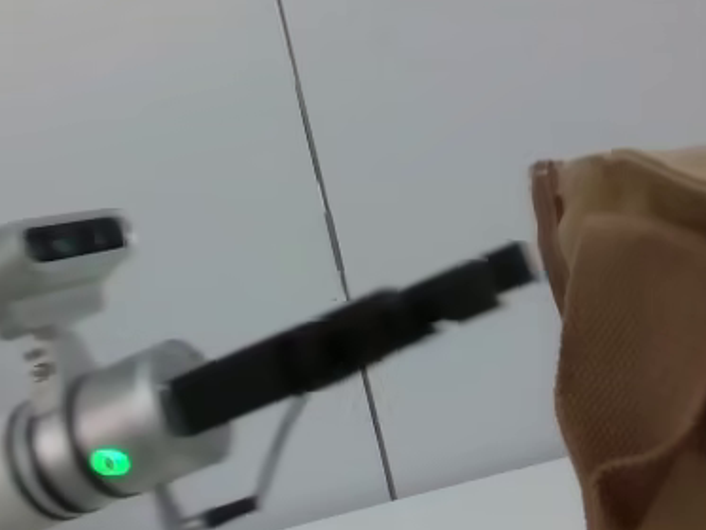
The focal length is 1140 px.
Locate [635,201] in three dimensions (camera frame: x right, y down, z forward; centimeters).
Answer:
(7.2, -1.6, 29.9)

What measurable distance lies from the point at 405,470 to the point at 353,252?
0.564 feet

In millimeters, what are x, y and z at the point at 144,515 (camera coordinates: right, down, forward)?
(-153, 185, 836)

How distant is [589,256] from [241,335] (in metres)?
0.554

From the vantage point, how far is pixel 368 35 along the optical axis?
829 millimetres

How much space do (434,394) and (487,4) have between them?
11.44 inches

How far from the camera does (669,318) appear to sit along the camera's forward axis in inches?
11.49

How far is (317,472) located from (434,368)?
4.65 inches

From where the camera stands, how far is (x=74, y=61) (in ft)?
2.599

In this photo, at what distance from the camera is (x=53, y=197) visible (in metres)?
0.799

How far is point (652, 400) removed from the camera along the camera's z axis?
0.978 ft

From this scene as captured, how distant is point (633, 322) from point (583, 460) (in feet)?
0.131

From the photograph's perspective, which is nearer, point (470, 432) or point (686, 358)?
point (686, 358)

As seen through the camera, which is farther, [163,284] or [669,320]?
[163,284]

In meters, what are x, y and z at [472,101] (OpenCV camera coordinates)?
(0.087, -0.120, 0.849)

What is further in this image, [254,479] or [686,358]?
[254,479]

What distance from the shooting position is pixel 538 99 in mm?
858

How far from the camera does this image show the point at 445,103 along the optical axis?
0.846 m

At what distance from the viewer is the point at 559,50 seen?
2.814 feet

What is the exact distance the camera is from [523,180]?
86.3cm

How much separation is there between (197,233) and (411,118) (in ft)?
0.583
